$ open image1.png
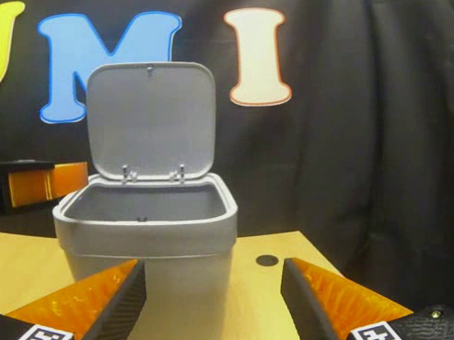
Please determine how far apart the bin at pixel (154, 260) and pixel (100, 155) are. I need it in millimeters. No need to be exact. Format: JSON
{"result_mm": 225}
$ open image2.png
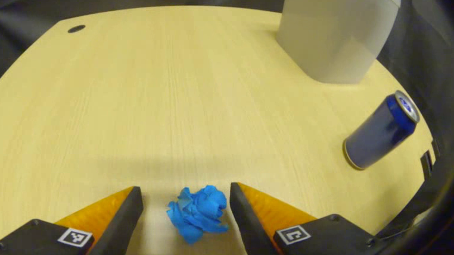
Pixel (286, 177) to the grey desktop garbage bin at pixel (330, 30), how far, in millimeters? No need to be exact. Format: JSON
{"result_mm": 304}
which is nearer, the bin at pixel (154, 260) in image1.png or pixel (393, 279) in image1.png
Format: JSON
{"result": "bin at pixel (154, 260) in image1.png"}
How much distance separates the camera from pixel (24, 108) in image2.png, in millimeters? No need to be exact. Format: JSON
{"result_mm": 201}
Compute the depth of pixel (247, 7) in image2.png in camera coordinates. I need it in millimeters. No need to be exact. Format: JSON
{"result_mm": 627}
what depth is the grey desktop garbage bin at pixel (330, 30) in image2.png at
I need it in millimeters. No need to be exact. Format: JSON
{"result_mm": 285}
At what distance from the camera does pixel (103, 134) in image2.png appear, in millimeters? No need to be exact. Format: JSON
{"result_mm": 221}
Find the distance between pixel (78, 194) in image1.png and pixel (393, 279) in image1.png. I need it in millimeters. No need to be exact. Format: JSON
{"result_mm": 862}
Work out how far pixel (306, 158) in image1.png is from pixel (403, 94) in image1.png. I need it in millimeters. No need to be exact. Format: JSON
{"result_mm": 345}
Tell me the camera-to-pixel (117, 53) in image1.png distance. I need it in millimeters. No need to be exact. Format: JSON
{"result_mm": 597}
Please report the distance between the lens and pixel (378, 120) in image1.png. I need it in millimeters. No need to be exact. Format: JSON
{"result_mm": 754}
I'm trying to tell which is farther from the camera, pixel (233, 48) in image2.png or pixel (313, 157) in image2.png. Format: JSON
{"result": "pixel (233, 48) in image2.png"}
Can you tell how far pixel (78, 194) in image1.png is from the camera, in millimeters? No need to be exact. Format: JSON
{"result_mm": 349}
